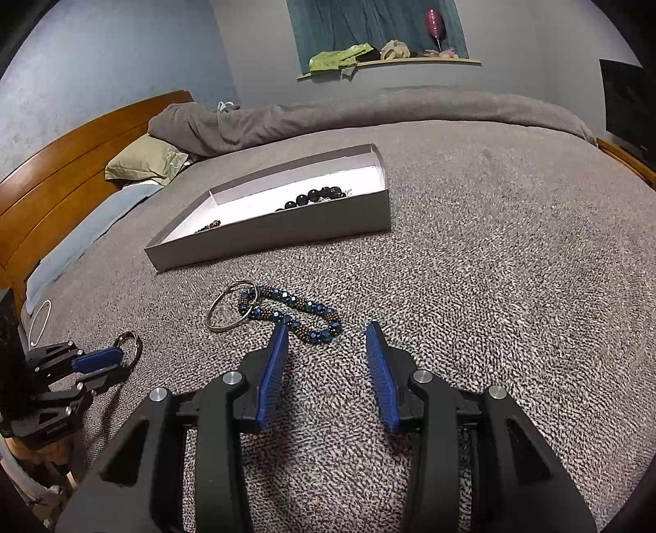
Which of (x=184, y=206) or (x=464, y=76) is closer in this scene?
(x=184, y=206)

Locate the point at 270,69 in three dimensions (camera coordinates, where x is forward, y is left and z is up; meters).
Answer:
(1.760, 0.500, 1.845)

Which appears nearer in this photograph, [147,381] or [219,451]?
[219,451]

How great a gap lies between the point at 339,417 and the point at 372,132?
2.196 feet

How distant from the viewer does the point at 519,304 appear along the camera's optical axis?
0.112 m

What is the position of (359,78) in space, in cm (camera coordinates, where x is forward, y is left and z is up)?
(169.4, -29.9, 162.5)

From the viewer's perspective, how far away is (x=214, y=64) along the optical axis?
1578 mm

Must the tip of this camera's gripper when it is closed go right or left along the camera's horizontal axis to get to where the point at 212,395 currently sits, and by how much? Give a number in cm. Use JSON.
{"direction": "left", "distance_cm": 3.7}

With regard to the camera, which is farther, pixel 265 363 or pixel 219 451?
pixel 265 363

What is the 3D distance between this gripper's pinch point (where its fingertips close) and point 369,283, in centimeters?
5.3

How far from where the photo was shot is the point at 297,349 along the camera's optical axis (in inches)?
5.37

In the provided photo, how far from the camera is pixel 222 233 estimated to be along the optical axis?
0.225 m

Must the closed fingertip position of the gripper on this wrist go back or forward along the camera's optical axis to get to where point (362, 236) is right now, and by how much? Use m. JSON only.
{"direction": "forward", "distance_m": 0.081}

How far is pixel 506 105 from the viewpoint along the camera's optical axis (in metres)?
0.489

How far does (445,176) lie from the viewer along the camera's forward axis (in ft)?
0.902

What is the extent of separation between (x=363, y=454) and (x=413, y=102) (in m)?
0.828

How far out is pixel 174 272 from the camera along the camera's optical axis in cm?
26.1

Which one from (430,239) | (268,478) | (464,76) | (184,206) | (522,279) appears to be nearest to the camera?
(268,478)

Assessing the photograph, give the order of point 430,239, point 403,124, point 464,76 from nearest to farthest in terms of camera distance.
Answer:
1. point 430,239
2. point 403,124
3. point 464,76

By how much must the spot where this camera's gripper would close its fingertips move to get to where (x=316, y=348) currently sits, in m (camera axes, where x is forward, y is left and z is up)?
(0.005, 0.006, -0.007)

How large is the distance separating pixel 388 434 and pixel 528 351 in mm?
80

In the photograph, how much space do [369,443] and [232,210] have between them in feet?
1.167

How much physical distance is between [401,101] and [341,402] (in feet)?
2.656

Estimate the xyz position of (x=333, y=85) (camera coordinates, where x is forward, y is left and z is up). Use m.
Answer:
(1.794, -0.077, 1.599)

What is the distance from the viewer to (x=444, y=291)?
0.140 metres

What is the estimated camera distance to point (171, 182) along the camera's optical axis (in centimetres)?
88.8

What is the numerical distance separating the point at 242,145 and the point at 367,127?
516mm
